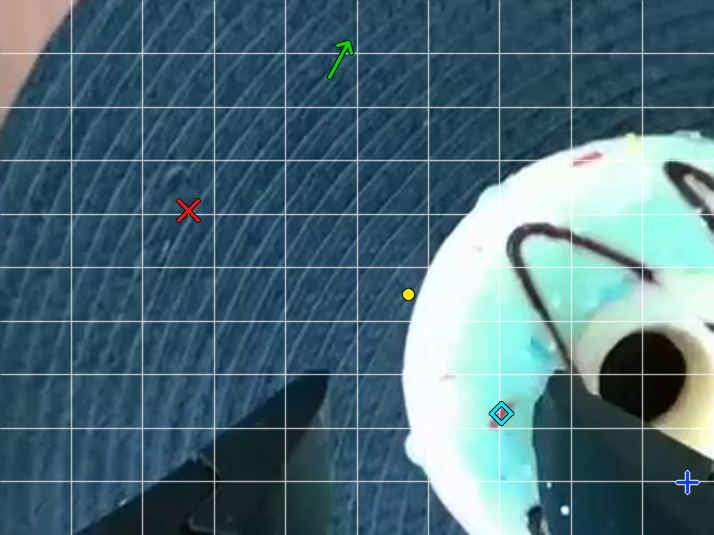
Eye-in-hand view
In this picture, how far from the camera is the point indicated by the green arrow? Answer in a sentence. Measured from the camera, the point indicated by the green arrow is 134 mm away.
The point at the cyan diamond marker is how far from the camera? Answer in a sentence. In camera coordinates, the point at the cyan diamond marker has a depth of 108 mm.
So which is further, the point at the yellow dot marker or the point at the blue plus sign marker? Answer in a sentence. Of the pair the point at the yellow dot marker and the point at the blue plus sign marker, the one farther out is the point at the yellow dot marker.
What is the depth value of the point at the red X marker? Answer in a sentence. The range from the camera to the point at the red X marker is 135 mm.
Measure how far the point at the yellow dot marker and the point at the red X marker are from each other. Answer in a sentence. Measured in 3D, the distance from the point at the yellow dot marker to the point at the red X marker is 45 mm.
